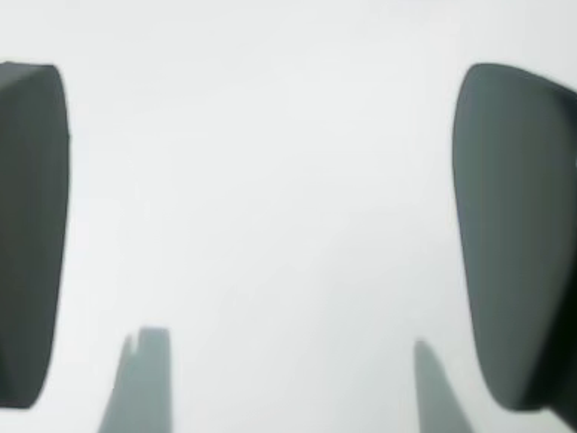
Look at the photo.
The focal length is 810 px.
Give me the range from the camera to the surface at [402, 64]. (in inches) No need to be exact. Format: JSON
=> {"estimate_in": 9}
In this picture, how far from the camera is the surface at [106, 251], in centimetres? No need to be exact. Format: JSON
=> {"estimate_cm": 20}
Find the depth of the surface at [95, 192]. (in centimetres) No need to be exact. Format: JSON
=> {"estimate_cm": 20}
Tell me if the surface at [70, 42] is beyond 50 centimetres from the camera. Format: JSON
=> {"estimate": false}
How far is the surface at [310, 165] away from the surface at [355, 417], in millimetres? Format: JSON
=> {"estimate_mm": 66}
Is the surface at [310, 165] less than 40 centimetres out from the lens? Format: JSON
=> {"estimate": true}
